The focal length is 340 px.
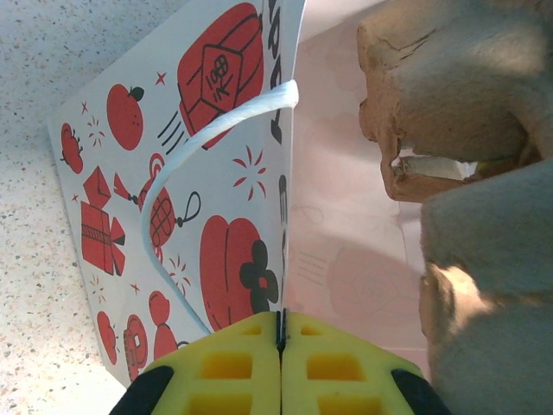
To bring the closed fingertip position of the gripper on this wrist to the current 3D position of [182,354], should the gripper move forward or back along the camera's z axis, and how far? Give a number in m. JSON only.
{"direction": "back", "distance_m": 0.026}

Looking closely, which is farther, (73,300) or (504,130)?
(73,300)

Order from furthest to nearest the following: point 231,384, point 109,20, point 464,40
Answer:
point 109,20 → point 464,40 → point 231,384

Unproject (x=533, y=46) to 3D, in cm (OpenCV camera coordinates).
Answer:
(7.4, -4.6, 9.5)

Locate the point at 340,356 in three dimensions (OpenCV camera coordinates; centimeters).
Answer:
(1.3, 3.1, 6.9)

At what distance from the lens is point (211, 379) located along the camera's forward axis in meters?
0.06

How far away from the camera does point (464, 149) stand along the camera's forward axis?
116 mm

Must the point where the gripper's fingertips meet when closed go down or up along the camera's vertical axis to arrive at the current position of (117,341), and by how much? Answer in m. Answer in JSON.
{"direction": "down", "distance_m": 0.065}

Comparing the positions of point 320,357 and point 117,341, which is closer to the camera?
point 320,357

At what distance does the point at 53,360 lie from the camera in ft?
0.85

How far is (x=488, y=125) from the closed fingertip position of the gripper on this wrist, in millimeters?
92

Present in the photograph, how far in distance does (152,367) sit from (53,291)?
25.7cm

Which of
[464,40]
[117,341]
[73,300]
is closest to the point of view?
[464,40]

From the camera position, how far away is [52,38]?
0.958 ft

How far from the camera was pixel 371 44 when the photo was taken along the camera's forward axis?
0.428 feet

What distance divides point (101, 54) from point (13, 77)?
0.248 feet

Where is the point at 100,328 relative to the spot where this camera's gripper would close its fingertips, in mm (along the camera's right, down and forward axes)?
(-142, 64, 175)

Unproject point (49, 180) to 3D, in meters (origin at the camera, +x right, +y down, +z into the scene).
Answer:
(-0.187, -0.022, 0.275)

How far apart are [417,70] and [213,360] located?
10.8 centimetres

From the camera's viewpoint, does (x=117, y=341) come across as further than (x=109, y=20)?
No

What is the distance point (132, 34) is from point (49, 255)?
0.739ft

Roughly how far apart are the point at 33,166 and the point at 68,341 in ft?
0.47

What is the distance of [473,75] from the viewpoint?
104 millimetres

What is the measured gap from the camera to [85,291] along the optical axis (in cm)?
27.7

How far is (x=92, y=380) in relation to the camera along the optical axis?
0.27 meters

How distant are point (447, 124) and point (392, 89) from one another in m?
0.02

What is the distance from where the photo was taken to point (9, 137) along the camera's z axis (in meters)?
0.26
